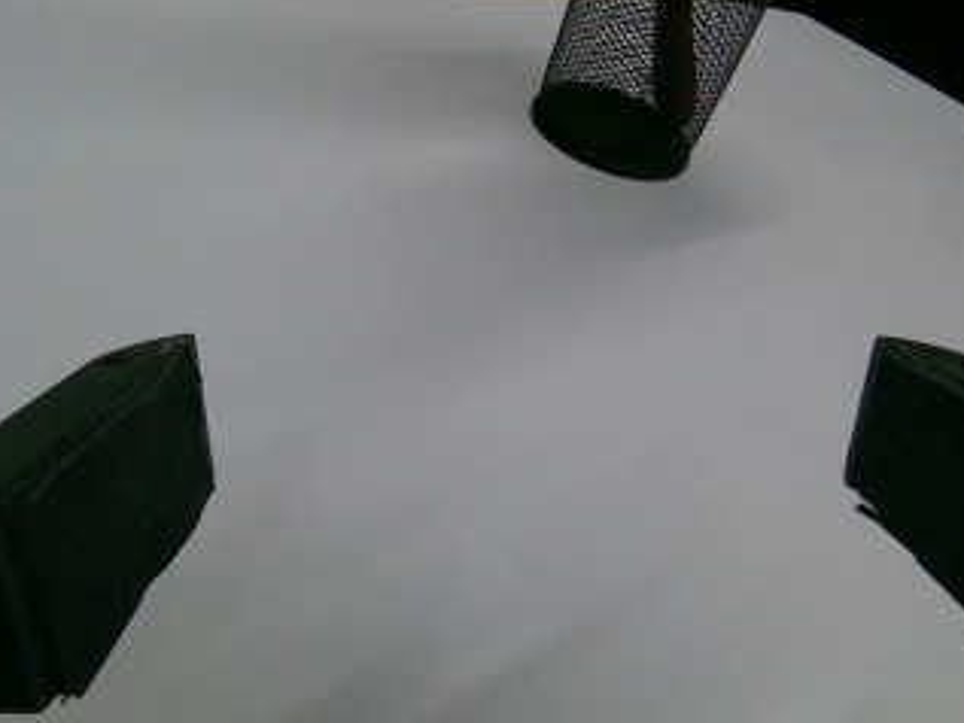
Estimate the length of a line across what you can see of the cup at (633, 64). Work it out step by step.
Physical span: about 7.7 cm
Edges: (559, 38), (722, 96)
Span in pixels = sqrt((722 - 559)^2 + (96 - 38)^2) = 173 px
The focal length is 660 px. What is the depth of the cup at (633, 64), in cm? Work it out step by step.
Depth = focal length * physical span / span in pixels = 660 * 7.7 / 173 = 29.4 cm
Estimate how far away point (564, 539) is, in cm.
16.7
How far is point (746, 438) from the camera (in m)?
0.210
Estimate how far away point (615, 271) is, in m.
0.254
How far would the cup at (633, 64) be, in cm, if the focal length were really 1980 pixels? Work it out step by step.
Depth = focal length * physical span / span in pixels = 1980 * 7.7 / 173 = 88.1 cm
